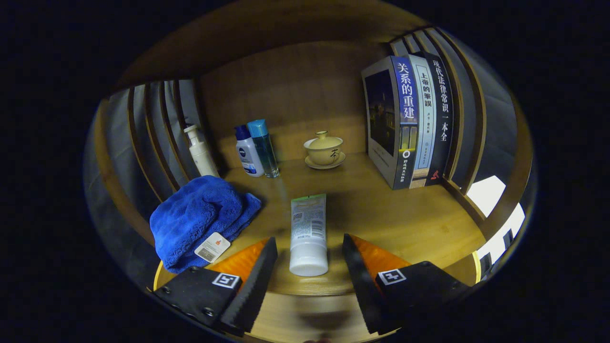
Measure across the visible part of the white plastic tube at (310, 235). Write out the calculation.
Actual size ~ 3.7 cm
Endpoints: (290, 235), (326, 235)
Size in the image = 326 - 290 = 36 px
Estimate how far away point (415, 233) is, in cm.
14.9
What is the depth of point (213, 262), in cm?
14.7
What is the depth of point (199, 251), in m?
0.133
